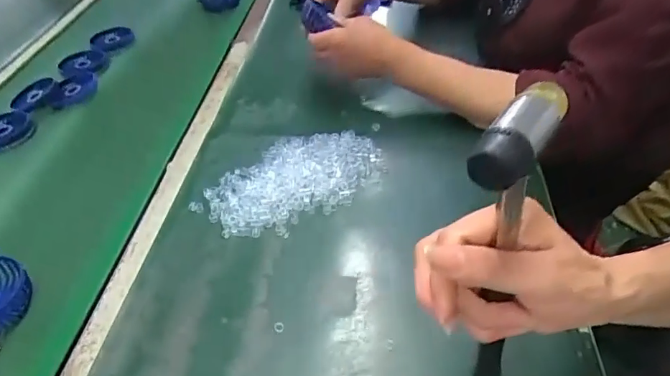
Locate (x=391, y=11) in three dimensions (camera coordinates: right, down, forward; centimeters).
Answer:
(10.4, -33.6, 93.7)

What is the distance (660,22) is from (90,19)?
1179mm

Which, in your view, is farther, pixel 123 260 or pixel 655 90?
pixel 655 90

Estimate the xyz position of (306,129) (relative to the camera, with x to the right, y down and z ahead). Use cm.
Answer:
(-4.0, -7.5, 61.9)

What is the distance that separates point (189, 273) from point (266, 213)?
103 mm

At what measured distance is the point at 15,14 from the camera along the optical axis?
139.3 cm

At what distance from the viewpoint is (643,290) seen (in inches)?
11.31

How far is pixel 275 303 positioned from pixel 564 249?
0.825 ft

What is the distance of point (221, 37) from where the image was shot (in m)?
1.095

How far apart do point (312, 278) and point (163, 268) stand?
0.148m

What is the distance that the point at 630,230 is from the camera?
4.285 feet

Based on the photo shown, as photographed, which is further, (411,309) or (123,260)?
(123,260)

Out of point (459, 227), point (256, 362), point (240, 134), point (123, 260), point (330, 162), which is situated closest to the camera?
point (459, 227)

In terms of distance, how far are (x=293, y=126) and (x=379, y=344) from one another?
12.87 inches

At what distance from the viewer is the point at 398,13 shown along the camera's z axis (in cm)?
95.5

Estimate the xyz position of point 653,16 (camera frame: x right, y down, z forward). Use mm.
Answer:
(298, -160, 481)

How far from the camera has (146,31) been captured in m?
1.189

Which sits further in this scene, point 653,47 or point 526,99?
point 653,47

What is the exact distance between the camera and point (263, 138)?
0.617 meters

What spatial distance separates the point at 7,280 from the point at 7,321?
0.060 m

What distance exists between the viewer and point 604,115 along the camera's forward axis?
0.564 meters

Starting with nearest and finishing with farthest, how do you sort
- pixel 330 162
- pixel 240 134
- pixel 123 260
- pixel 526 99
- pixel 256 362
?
pixel 526 99 < pixel 256 362 < pixel 123 260 < pixel 330 162 < pixel 240 134

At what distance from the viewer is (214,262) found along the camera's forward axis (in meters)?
0.460
